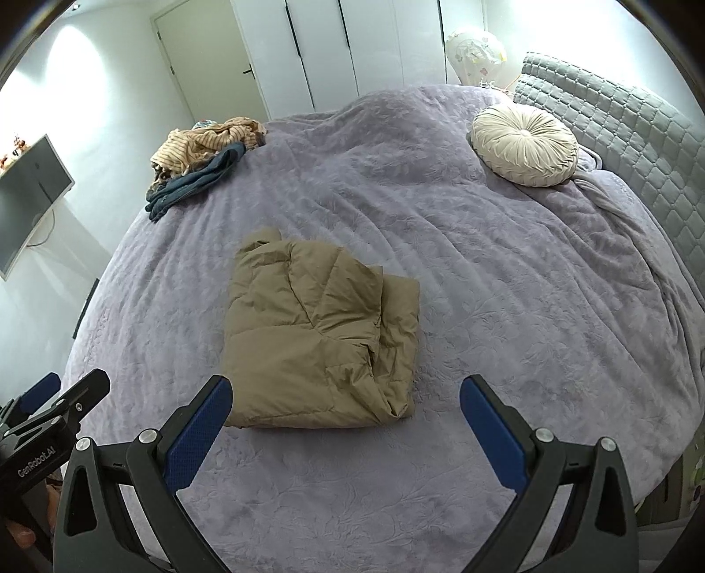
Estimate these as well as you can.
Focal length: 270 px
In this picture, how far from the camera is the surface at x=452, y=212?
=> 61.3 cm
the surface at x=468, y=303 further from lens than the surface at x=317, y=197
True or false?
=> false
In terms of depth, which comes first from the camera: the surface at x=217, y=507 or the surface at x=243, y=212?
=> the surface at x=217, y=507
